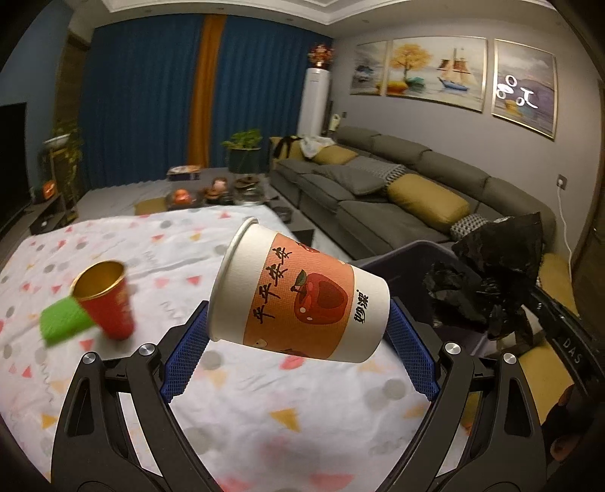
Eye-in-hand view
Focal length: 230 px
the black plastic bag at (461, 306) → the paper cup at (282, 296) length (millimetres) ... 132
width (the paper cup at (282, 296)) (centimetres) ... 5
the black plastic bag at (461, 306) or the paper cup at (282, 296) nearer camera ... paper cup
